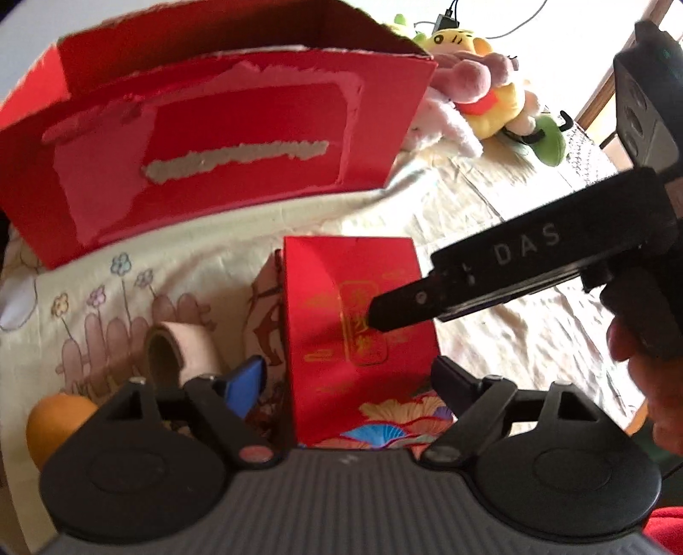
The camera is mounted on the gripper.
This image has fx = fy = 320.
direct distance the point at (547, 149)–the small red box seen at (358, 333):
393 mm.
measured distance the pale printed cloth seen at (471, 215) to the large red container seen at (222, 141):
231 mm.
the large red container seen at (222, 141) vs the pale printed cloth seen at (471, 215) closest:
The large red container.
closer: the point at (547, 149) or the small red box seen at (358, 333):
The small red box seen at (358, 333).
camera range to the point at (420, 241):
255 mm.
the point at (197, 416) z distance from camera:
73 mm.
